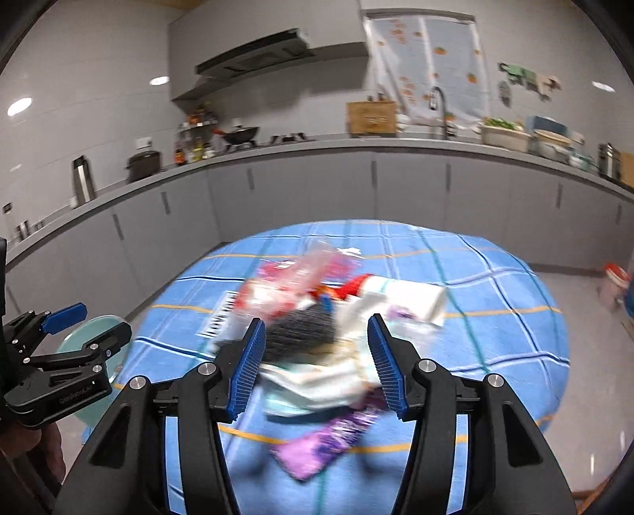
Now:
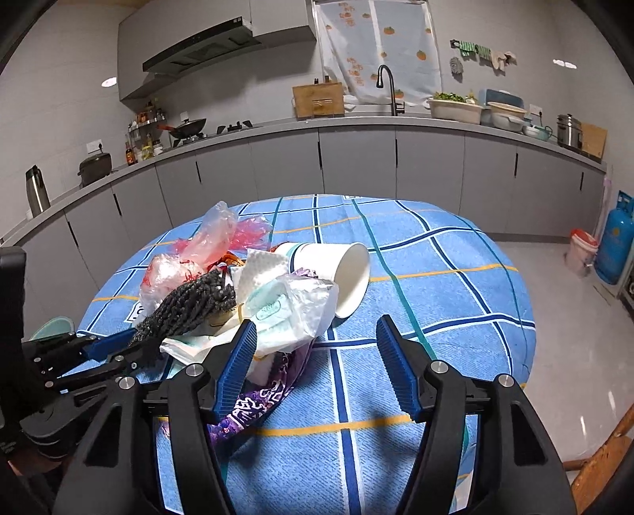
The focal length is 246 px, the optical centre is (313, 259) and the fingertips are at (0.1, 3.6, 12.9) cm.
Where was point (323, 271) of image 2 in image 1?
[413, 309]
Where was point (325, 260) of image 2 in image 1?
[413, 298]
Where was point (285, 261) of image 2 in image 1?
[386, 299]
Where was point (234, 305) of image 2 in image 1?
[338, 336]
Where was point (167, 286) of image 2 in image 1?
[264, 312]
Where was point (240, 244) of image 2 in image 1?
[328, 272]
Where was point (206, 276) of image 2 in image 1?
[311, 308]
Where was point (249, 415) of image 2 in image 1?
[350, 435]
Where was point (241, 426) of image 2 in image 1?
[344, 445]
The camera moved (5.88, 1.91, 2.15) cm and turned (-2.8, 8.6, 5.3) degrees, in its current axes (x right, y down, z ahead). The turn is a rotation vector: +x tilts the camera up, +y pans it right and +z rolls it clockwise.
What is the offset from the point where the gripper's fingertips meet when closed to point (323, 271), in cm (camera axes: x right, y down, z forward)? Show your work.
Same point in image 1: (413, 309)
Lens distortion: too large to triangulate
Estimated depth ~ 21.3 cm
Right of the camera = (x - centre x) * depth / focal length = (323 - 313) * 21.3 / 246 = 0.9 cm
Down from the camera = (y - centre y) * depth / focal length = (271 - 259) * 21.3 / 246 = 1.0 cm
Offset = (right, down, depth) - fingertips = (0.9, 1.0, 21.3) - (0.1, 3.6, 12.9) = (0.8, -2.6, 8.4) cm
Between the fingers? no
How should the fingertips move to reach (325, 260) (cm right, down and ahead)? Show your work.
Same point in image 1: (413, 298)
Lens distortion: too large to triangulate
Estimated depth ~ 21.7 cm
Right of the camera = (x - centre x) * depth / focal length = (325 - 313) * 21.7 / 246 = 1.1 cm
Down from the camera = (y - centre y) * depth / focal length = (260 - 259) * 21.7 / 246 = 0.1 cm
Offset = (right, down, depth) - fingertips = (1.1, 0.1, 21.7) - (0.1, 3.6, 12.9) = (1.0, -3.5, 8.8) cm
Between the fingers? no
